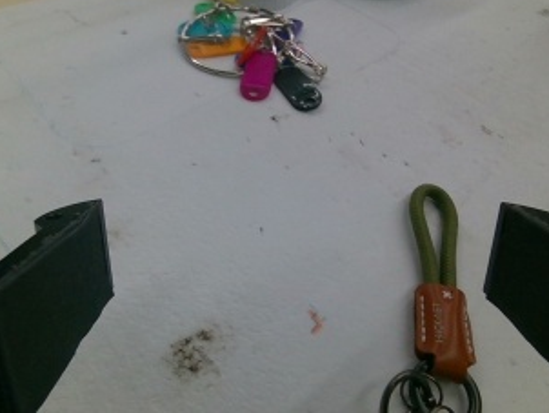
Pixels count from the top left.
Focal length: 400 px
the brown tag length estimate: 1.5 inches
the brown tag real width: 0.9 inches
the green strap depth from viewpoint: 7.3 inches
